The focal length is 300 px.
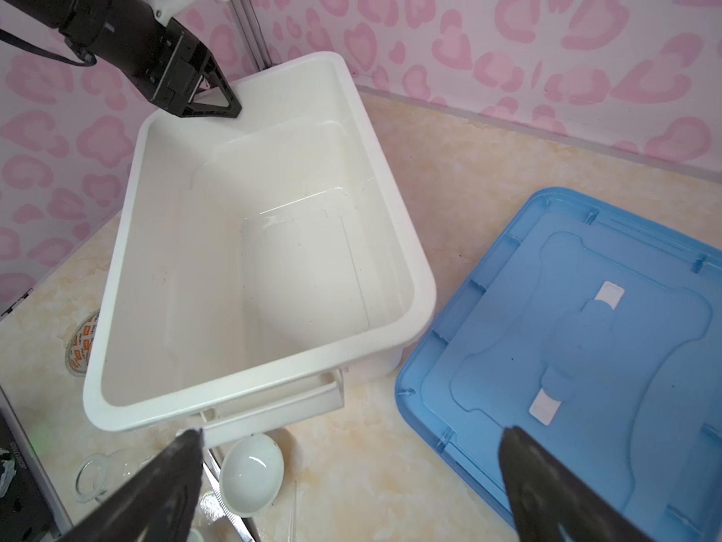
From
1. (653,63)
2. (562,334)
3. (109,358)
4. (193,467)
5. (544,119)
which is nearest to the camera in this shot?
(193,467)

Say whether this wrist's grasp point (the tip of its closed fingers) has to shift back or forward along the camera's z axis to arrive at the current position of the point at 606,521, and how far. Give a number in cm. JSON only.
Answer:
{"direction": "back", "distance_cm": 3.3}

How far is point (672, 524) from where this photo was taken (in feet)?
0.80

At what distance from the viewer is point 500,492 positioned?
0.27 metres

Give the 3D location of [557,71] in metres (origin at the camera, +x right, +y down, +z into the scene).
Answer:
(0.267, -0.255, 0.425)

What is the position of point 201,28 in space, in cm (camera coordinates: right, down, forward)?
(-32.5, -45.9, 60.4)

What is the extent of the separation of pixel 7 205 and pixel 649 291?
903mm

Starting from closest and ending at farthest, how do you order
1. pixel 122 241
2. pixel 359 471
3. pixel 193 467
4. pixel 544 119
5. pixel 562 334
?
1. pixel 193 467
2. pixel 122 241
3. pixel 359 471
4. pixel 562 334
5. pixel 544 119

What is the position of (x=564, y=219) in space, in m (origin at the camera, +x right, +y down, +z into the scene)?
(0.250, -0.059, 0.384)

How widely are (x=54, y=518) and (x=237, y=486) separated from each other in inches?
8.64

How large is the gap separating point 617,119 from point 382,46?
374mm

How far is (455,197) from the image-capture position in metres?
0.43

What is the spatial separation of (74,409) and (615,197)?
0.73 metres

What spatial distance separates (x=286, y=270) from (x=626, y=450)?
0.39 metres

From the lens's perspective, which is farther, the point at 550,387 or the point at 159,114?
the point at 159,114

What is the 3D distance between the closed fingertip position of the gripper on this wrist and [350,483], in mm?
243

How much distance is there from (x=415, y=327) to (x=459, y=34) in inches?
18.65

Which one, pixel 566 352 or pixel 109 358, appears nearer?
pixel 109 358

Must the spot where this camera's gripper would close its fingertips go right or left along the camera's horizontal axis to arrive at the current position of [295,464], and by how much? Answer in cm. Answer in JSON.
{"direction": "left", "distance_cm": 6.3}

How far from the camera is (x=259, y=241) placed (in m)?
0.43

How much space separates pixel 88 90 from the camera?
50.5cm

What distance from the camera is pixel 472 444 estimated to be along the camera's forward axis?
28.8cm

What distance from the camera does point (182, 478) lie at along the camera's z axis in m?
0.08

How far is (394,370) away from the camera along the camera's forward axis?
0.33 metres

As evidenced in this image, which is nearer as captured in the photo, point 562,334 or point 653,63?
point 562,334

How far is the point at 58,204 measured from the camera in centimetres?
53.1

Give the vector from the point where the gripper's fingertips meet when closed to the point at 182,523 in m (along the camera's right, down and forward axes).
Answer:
(-0.044, 0.014, -0.013)
